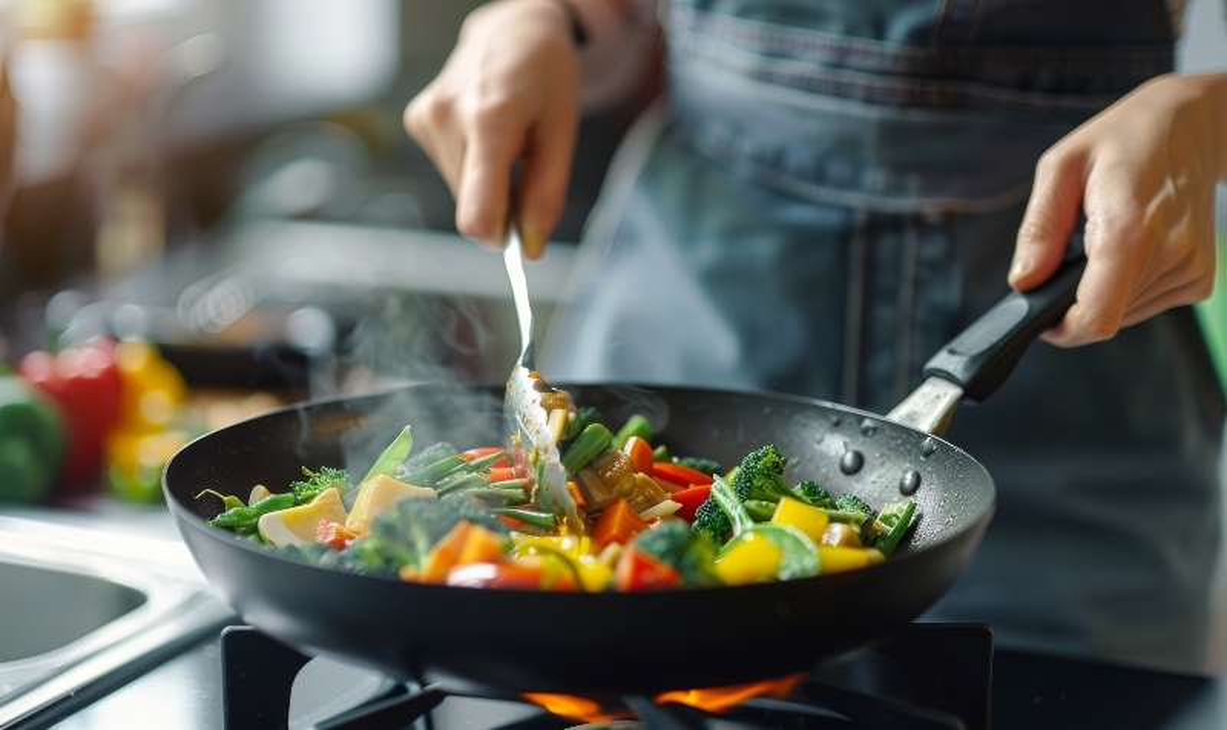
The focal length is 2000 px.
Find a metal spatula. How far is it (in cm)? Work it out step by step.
Location: (528, 402)
Endpoints: (509, 224), (568, 528)
Span in pixels = sqrt((568 - 509)**2 + (528 - 224)**2) = 310 px
Actual span ~ 11.7 cm
Depth = focal length * actual span / span in pixels = 2000 * 11.7 / 310 = 75.5 cm
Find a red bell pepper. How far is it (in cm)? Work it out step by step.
Location: (80, 402)
Endpoints: (72, 347), (92, 485)
Span in pixels = sqrt((92 - 72)**2 + (485 - 347)**2) = 139 px
Actual span ~ 8.6 cm
Depth = focal length * actual span / span in pixels = 2000 * 8.6 / 139 = 123.7 cm
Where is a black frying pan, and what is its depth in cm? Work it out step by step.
Location: (615, 621)
Endpoints: (209, 575), (991, 491)
Span in pixels = sqrt((991 - 209)**2 + (575 - 491)**2) = 786 px
Actual span ~ 24.2 cm
Depth = focal length * actual span / span in pixels = 2000 * 24.2 / 786 = 61.6 cm
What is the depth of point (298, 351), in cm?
135.9
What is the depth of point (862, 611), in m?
0.611
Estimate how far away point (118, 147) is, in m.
1.624
